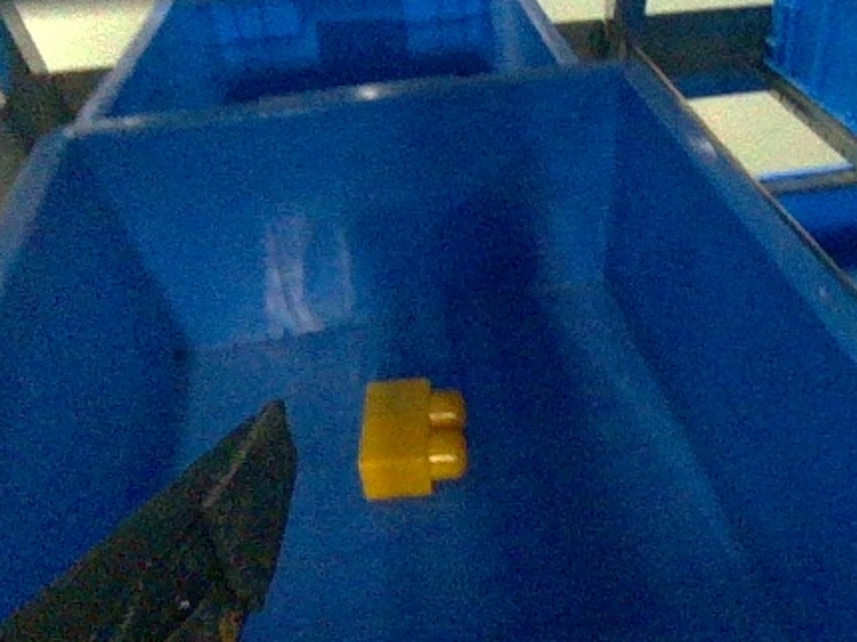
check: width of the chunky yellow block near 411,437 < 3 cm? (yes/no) No.
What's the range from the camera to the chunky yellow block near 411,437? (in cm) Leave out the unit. 46.6
